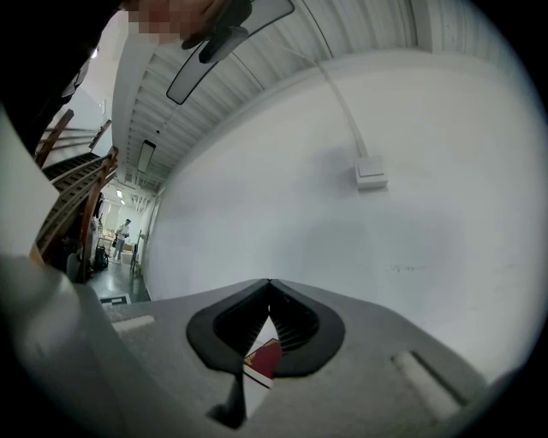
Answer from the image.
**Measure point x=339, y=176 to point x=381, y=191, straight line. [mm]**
approx. 136 mm

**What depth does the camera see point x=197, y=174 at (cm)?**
approx. 114.2 cm

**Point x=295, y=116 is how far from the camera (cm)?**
approx. 58.8 cm

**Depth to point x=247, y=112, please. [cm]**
approx. 97.6 cm

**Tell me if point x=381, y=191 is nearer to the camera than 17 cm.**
no

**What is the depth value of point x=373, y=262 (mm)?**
approx. 269 mm

